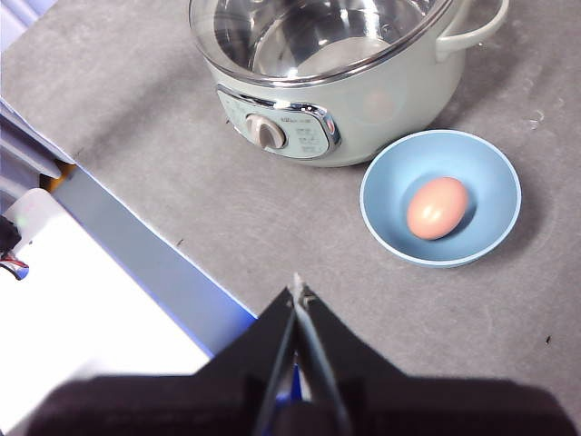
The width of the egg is 5.7 cm.
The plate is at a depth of 36.4 cm.
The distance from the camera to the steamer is 32.6 cm.
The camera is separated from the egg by 34.0 cm.
